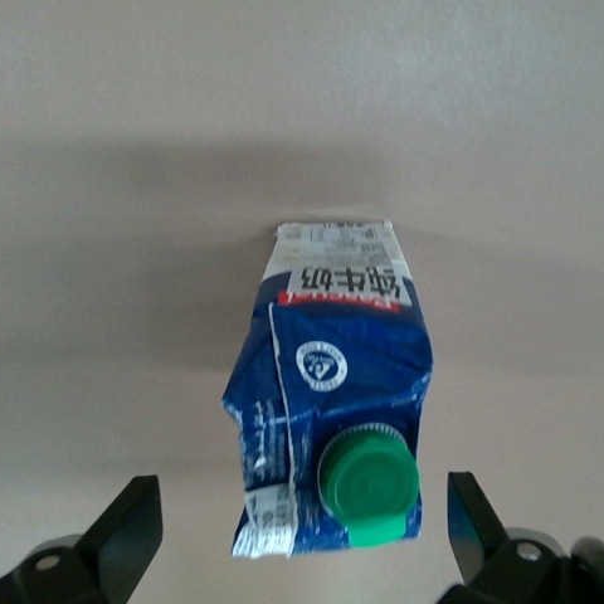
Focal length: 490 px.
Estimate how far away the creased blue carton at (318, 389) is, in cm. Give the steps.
Actual size ≈ 6.1 cm
Edge pixels: (225, 391), (426, 388)
Size in pixels = √((426 − 225)² + (391 − 388)²) = 201 px
Distance from the camera = focal length × actual size / size in pixels = 490 × 6.1 / 201 = 14.9 cm
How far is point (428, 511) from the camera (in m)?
0.41
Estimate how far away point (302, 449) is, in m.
0.14
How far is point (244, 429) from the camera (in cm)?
14.2
